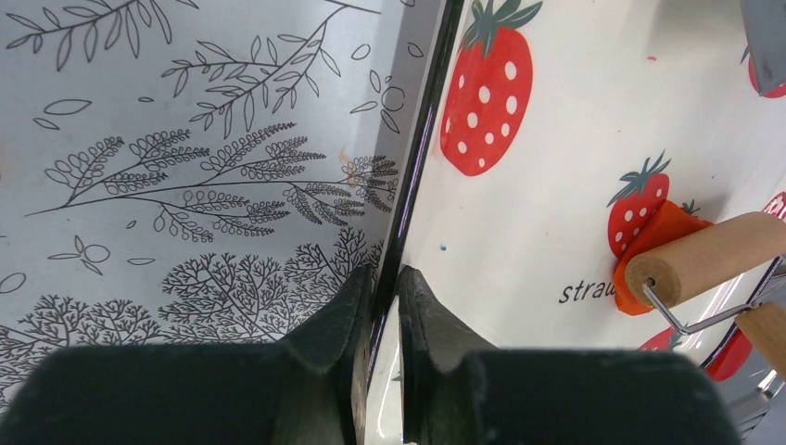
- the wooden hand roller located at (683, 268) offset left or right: Right 15.2 centimetres
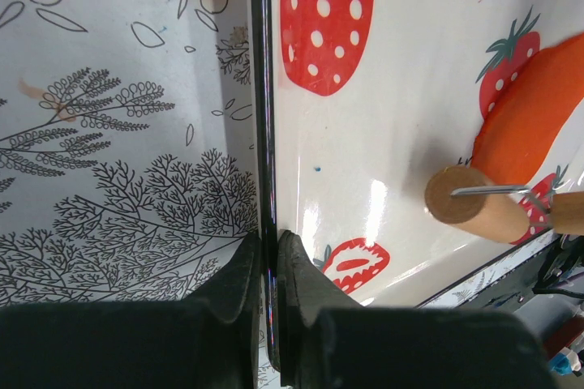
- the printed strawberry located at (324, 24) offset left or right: Right 1.7 centimetres
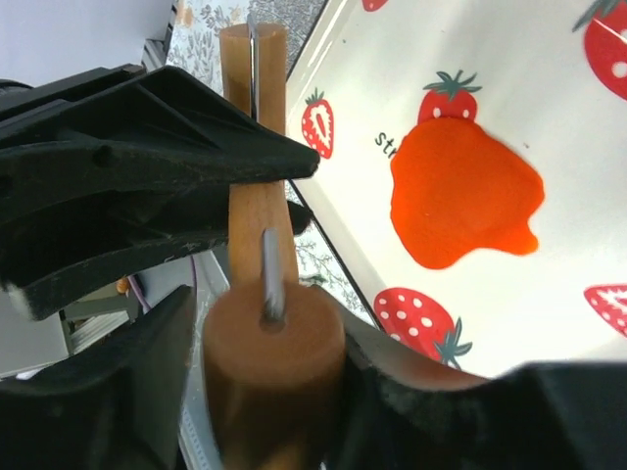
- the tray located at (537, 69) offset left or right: Right 17.4 centimetres
